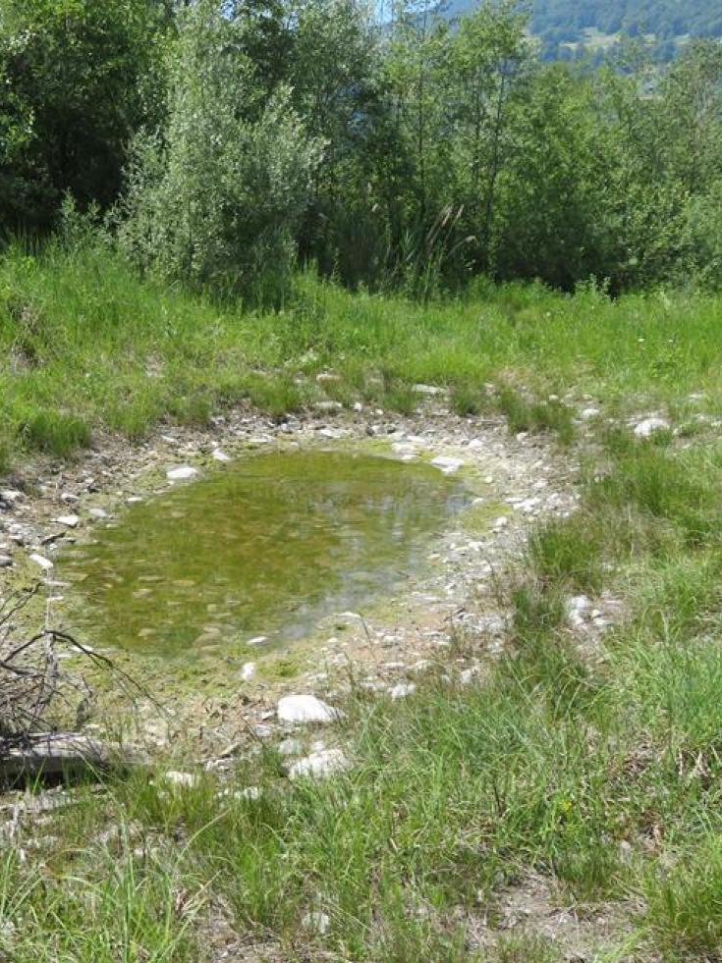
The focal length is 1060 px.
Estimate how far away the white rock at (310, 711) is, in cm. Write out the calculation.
Opposite edges: (276, 714), (336, 710)
True span ≈ 24.9 cm
Span in pixels = √((336 - 276)² + (714 - 710)²) = 60 px
Depth = focal length · true span / span in pixels = 1060 · 24.9 / 60 = 439.9 cm
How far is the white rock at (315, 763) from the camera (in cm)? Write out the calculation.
Opposite edges: (288, 774), (347, 757)
True span ≈ 21.6 cm
Span in pixels = √((347 - 288)² + (774 - 757)²) = 61 px
Depth = focal length · true span / span in pixels = 1060 · 21.6 / 61 = 375.3 cm
